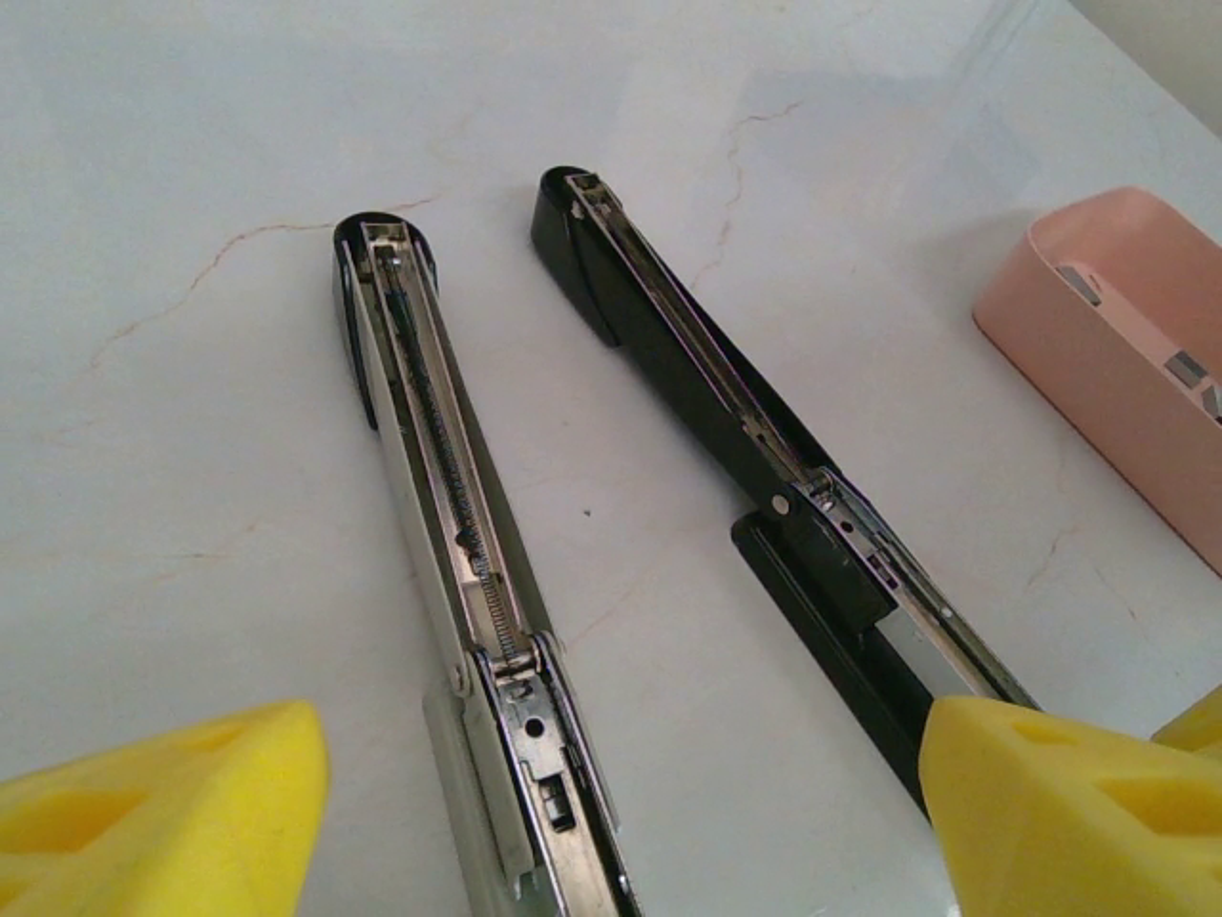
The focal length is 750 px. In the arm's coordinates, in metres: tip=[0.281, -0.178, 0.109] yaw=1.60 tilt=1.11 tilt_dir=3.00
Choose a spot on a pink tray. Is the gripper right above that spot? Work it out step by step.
Pink tray: at (1098, 325)
Going straight down, the gripper lands at: (515, 832)
Error right in the image ≈ 0.207 m
Error up in the image ≈ 0.182 m
Image right, in the arm's axes = (cos(yaw), sin(yaw)) = (cos(1.60), sin(1.60)) = (-0.029, 1.000)
Image up, in the arm's axes = (-sin(yaw), cos(yaw)) = (-1.000, -0.029)
Move = error right × image right + error up × image up = 0.207 × (-0.029, 1.000) + 0.182 × (-1.000, -0.029) = (-0.188, 0.202) m
Target = tip + move = (0.281, -0.178) + (-0.188, 0.202) = (0.093, 0.024) m
Length of the move = √((-0.188)² + 0.202²) = 0.276 m
Lined up (within 0.02 m)? 0.276 ≥ 0.02, so no
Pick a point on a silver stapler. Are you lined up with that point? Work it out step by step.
Silver stapler: at (443, 501)
Going straight down, the gripper lands at: (515, 832)
Error right in the image ≈ -0.023 m
Error up in the image ≈ 0.072 m
Image right, in the arm's axes = (cos(yaw), sin(yaw)) = (cos(1.60), sin(1.60)) = (-0.029, 1.000)
Image up, in the arm's axes = (-sin(yaw), cos(yaw)) = (-1.000, -0.029)
Move = error right × image right + error up × image up = -0.023 × (-0.029, 1.000) + 0.072 × (-1.000, -0.029) = (-0.071, -0.025) m
Target = tip + move = (0.281, -0.178) + (-0.071, -0.025) = (0.210, -0.203) m
Length of the move = √((-0.071)² + (-0.025)²) = 0.075 m
Lined up (within 0.02 m)? 0.075 ≥ 0.02, so no
